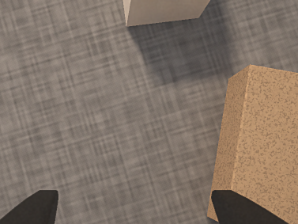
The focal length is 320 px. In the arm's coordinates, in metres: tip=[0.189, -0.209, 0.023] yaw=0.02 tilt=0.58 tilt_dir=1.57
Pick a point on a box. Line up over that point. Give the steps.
Box: pixel (291, 149)
Where the gripper would land: (123, 183)
Error right in the picture ≈ 0.080 m
Error up in the picture ≈ 0.018 m
Picture right, in the arm's axes = (cos(yaw), sin(yaw)) = (cos(0.02), sin(0.02)) = (1.000, 0.020)
Picture up, in the arm's axes = (-sin(yaw), cos(yaw)) = (-0.020, 1.000)
Move = error right × picture right + error up × picture up = 0.080 × (1.000, 0.020) + 0.018 × (-0.020, 1.000) = (0.080, 0.020) m
New position = tip + move = (0.189, -0.209) + (0.080, 0.020) = (0.269, -0.189) m
Length of the move = √(0.080² + 0.020²) = 0.082 m
Lined up already (within 0.02 m)? 0.082 ≥ 0.02, so no
